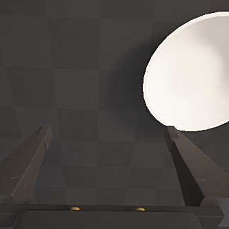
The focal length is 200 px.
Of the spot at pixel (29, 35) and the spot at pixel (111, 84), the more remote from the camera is the spot at pixel (111, 84).
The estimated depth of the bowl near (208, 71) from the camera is 22 centimetres.
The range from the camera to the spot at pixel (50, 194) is 33 centimetres.
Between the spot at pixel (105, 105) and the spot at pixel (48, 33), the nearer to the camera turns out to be the spot at pixel (48, 33).
